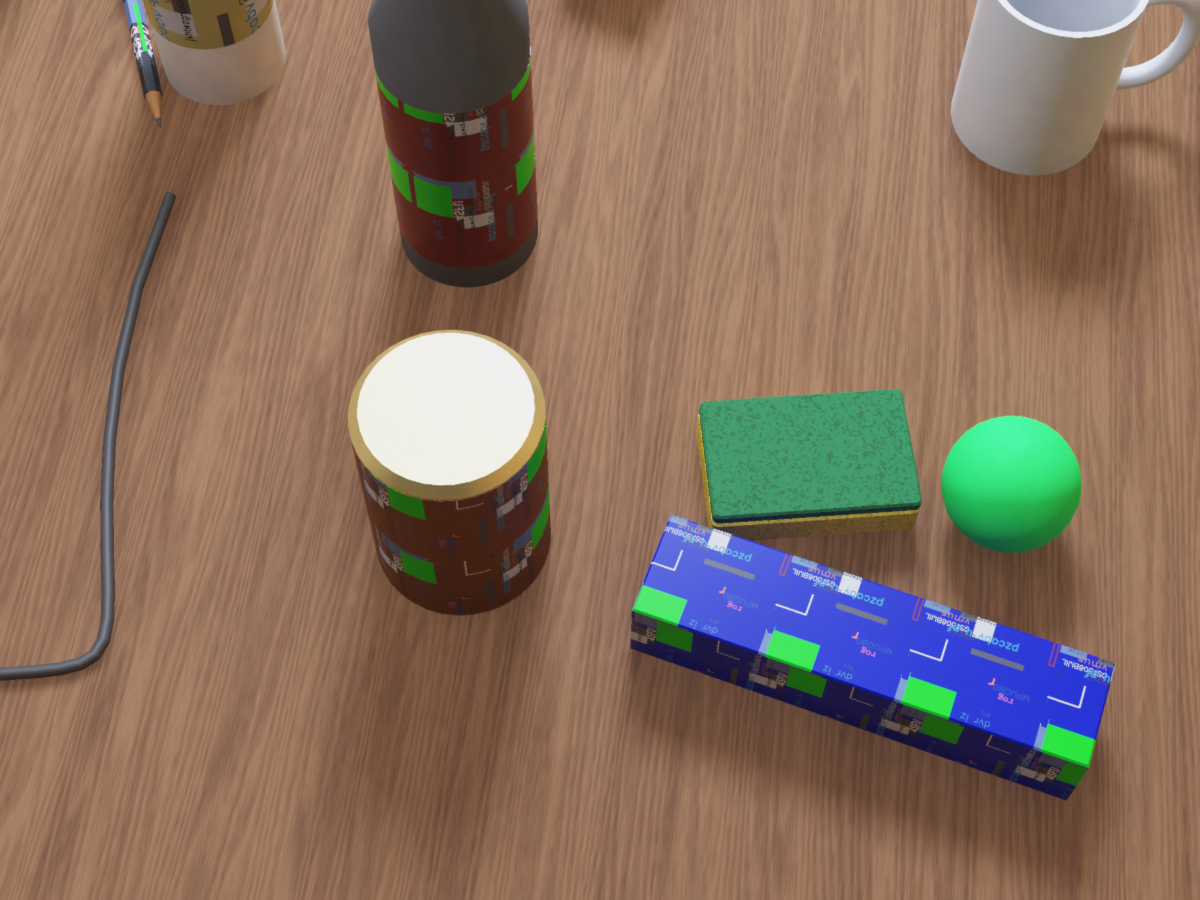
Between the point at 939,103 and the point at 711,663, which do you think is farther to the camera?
the point at 939,103

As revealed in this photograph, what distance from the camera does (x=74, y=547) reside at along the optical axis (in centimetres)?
78.3

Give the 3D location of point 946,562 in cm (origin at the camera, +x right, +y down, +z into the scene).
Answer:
(14.6, 4.7, 78.0)

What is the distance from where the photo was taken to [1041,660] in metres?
0.716

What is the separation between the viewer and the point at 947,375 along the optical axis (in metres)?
0.826

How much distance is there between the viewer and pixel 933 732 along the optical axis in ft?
2.362

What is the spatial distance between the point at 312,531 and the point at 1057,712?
1.032ft

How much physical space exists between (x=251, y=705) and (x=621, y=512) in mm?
174

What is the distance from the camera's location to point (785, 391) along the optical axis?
82.2cm

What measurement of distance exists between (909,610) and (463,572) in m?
0.176

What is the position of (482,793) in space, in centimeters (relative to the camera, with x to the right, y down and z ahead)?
(-4.6, 13.6, 73.0)

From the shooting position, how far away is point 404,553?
0.725 m

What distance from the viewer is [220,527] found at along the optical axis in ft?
2.584

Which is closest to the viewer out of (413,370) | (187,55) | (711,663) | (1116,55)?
(413,370)

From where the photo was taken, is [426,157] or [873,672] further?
[426,157]

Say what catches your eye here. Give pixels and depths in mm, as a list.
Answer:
- box (872, 657): 717 mm
- sponge (808, 465): 775 mm

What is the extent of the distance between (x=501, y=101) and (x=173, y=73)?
22.4cm

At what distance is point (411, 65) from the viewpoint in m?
0.724
